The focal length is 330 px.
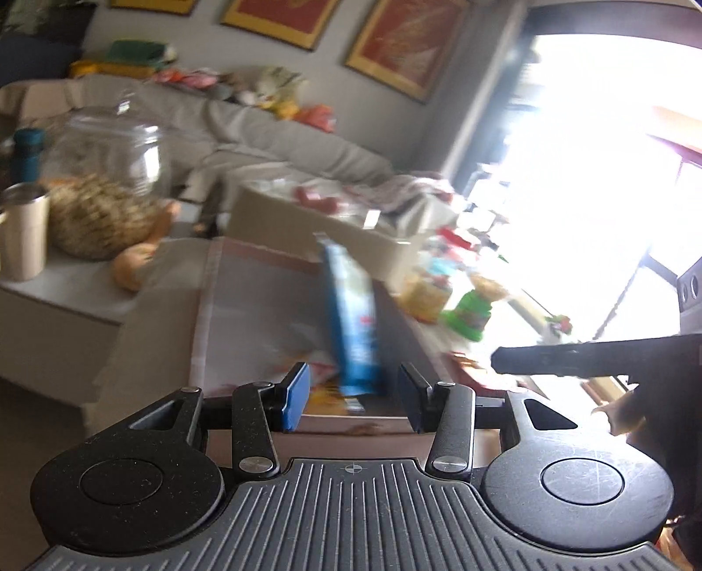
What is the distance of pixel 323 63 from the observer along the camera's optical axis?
5.926 ft

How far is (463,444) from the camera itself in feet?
0.224

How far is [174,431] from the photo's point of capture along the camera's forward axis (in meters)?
0.067

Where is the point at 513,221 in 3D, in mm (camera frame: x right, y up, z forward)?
(1776, 756, 3270)

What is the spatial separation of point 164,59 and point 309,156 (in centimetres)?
117.5

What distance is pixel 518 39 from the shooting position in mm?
1610

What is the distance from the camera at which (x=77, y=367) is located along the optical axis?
0.332 metres

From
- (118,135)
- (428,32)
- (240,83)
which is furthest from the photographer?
(428,32)

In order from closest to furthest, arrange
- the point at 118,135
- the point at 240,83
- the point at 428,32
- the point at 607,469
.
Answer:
the point at 607,469 → the point at 118,135 → the point at 240,83 → the point at 428,32

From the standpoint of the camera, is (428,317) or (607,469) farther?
(428,317)

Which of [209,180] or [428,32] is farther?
[428,32]

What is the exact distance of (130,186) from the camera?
46.7cm

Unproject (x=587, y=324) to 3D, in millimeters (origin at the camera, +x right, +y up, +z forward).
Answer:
(2138, -314, 2431)

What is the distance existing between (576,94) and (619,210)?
1.482 metres

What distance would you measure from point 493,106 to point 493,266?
1.995 metres

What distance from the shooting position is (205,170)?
4.139 ft

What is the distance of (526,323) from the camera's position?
2.844 m

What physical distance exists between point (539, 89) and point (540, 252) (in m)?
2.065

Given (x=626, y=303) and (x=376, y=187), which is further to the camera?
(x=626, y=303)

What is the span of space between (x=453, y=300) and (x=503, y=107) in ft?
6.933

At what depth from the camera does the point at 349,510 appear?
1.91 inches

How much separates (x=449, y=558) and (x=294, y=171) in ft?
5.857

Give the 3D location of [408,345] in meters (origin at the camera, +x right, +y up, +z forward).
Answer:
(0.053, -0.052, 0.311)
